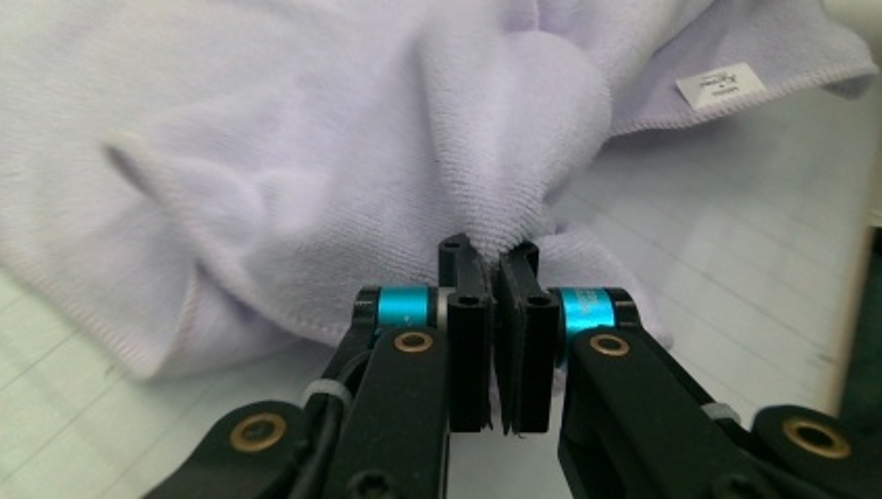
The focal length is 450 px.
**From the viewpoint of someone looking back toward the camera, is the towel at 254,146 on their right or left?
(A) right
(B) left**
(A) right

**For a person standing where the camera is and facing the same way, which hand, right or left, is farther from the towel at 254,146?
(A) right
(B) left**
(A) right

